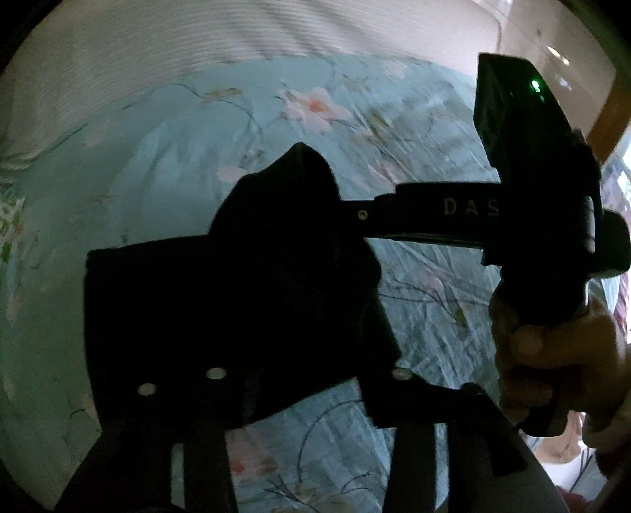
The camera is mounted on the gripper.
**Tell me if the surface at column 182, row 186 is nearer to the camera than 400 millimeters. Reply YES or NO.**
YES.

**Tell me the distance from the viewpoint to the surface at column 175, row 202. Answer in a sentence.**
The camera is separated from the surface at column 175, row 202 by 217 millimeters.

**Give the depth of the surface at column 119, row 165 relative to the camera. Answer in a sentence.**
The range from the camera to the surface at column 119, row 165 is 233 millimeters.

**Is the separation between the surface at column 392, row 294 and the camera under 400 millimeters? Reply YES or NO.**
YES.

